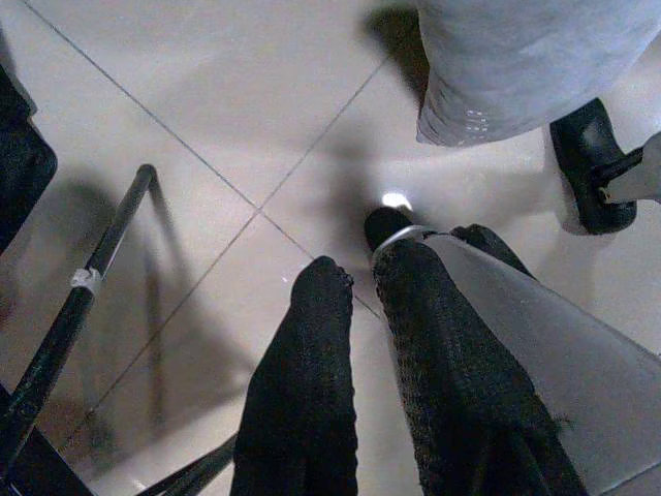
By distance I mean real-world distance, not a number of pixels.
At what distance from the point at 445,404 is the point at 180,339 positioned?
69.5cm

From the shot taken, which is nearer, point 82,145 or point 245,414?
point 245,414

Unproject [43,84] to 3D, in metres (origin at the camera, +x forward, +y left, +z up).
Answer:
(0.614, 0.426, 0.241)

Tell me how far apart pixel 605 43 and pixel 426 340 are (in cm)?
38.5

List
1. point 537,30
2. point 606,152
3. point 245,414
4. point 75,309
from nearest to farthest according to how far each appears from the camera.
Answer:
point 245,414
point 537,30
point 75,309
point 606,152

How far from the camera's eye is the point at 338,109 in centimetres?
57.0

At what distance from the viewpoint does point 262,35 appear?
0.573 metres

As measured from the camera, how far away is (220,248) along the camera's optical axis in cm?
65.3

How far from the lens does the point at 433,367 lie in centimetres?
6.6

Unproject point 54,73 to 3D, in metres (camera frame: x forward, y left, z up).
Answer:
(0.610, 0.409, 0.254)

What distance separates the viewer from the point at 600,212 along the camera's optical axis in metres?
0.588

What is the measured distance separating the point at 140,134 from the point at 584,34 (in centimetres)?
56.5

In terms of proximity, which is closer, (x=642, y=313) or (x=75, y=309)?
(x=75, y=309)

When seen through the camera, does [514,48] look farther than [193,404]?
No

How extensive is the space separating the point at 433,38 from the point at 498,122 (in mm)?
145

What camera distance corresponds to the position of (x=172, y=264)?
662 mm

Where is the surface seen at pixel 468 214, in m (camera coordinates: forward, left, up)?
(0.619, -0.202, 0.048)

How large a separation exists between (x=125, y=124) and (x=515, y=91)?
531 millimetres

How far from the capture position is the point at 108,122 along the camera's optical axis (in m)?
0.616

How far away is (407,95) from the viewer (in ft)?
1.933

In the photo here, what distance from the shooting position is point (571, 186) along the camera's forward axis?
1.955 ft

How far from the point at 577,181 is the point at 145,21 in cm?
65.8

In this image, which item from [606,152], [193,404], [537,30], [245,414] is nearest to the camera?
[245,414]
